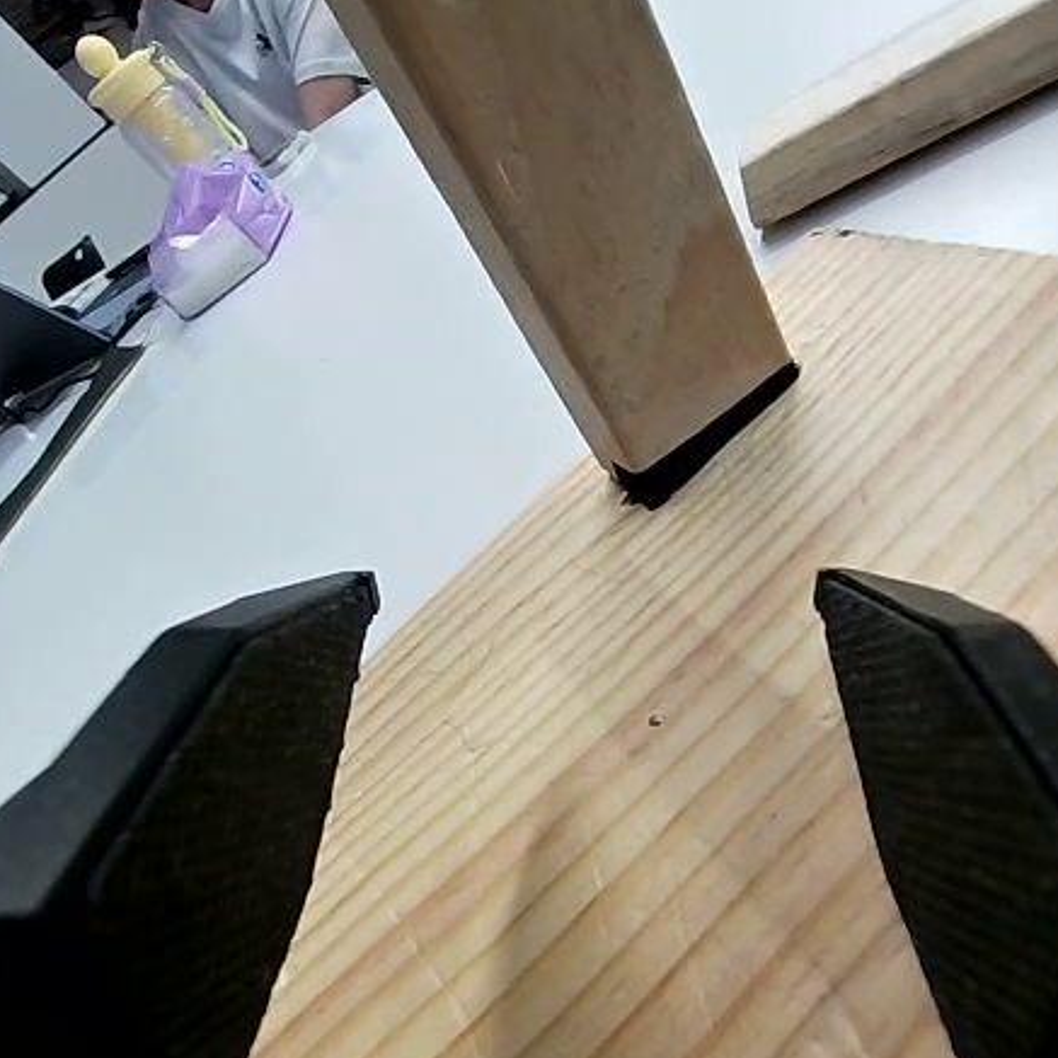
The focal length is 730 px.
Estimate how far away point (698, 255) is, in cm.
14.5
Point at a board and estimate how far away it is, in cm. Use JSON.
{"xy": [749, 715], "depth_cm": 11.6}
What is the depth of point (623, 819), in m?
0.12
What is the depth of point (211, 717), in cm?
6.3
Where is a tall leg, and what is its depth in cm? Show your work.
Location: (553, 180)
Edge pixels: (455, 217), (681, 85)
Size in the image = √((681 - 455)² + (217 - 85)²) = 262 px
Physical size ≈ 4.7 cm
Distance from the camera = focal length · physical size / size in the image = 730 · 4.7 / 262 = 13.1 cm
